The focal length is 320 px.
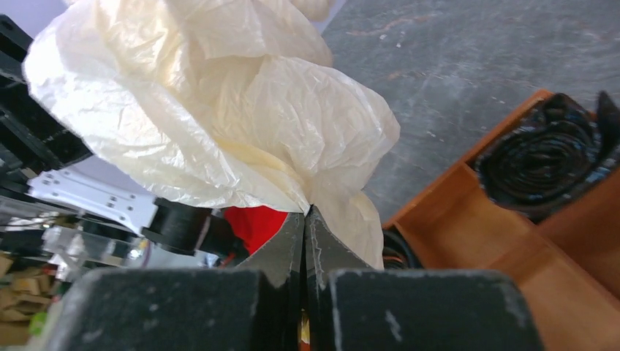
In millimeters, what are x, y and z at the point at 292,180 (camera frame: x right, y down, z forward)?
(-7, 2, 136)

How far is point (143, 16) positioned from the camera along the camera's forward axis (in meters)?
0.125

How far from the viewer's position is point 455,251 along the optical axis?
12.05 inches

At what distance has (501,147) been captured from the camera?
254 millimetres

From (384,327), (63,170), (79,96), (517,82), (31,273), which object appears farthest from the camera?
(31,273)

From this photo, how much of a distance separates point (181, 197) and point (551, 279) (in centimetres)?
27.9

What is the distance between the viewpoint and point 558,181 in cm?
23.3

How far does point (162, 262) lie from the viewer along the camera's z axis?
73.8cm

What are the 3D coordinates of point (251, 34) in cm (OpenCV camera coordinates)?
(-2.7, -6.7, 14.9)

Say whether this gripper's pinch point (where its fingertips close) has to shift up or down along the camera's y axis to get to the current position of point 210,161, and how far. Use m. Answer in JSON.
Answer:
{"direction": "up", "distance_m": 0.023}

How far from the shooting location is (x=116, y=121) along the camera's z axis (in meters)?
0.122

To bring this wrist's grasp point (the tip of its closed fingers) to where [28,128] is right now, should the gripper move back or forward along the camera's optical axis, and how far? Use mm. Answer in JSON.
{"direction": "forward", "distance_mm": 68}

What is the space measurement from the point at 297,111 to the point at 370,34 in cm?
46.2

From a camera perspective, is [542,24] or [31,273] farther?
[31,273]

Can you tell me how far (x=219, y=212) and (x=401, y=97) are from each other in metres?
0.364

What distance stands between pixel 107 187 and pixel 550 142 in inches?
21.13

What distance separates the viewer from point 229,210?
56.2 centimetres

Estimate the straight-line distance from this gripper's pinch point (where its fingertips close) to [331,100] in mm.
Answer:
57

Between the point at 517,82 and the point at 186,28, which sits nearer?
the point at 186,28

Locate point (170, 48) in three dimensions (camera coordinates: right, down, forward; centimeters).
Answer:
(-5.5, -5.1, 12.6)

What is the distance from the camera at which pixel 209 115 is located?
5.30 inches

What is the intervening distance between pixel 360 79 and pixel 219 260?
0.405 meters

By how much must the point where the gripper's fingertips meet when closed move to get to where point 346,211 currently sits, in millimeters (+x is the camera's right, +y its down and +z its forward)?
(21, 1, 13)

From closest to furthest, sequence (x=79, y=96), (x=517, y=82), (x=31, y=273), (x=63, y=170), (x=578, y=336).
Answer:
(x=79, y=96) → (x=578, y=336) → (x=517, y=82) → (x=63, y=170) → (x=31, y=273)

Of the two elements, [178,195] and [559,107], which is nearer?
[178,195]

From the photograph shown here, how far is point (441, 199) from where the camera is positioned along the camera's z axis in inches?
12.27
